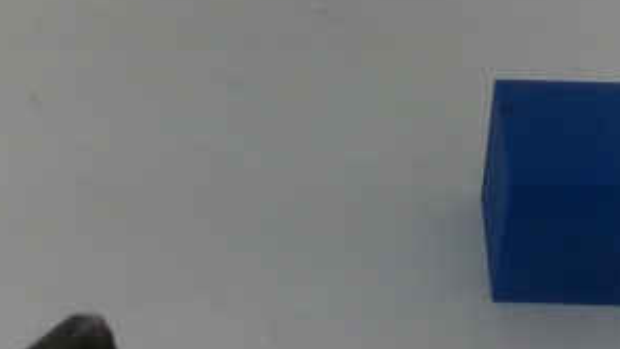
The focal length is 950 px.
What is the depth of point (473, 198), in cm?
34.4
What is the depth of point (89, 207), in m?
0.335
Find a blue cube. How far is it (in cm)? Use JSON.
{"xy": [583, 175], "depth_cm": 27.3}
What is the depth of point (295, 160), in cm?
35.7
